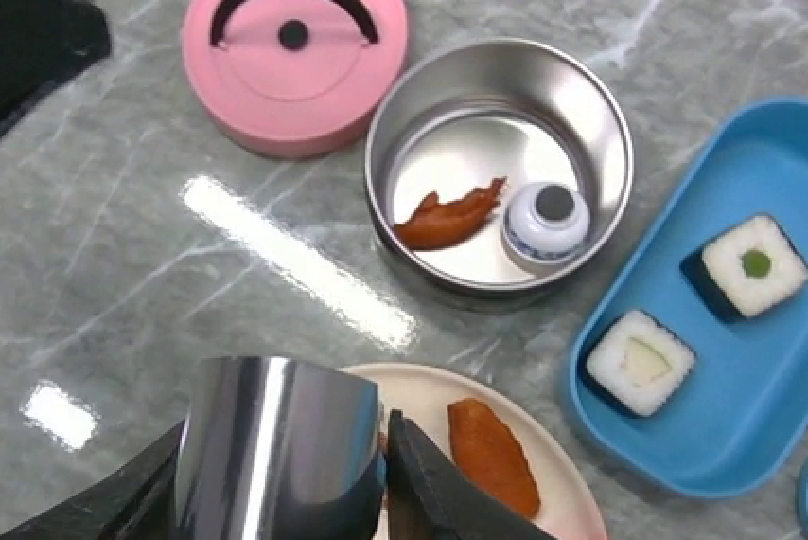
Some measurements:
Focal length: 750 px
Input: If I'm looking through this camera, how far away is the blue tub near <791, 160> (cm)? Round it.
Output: approximately 37 cm
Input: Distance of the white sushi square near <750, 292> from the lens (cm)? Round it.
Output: approximately 35 cm
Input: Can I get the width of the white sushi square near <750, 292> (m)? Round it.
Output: approximately 0.04 m
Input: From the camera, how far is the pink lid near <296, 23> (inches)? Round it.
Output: approximately 16 in
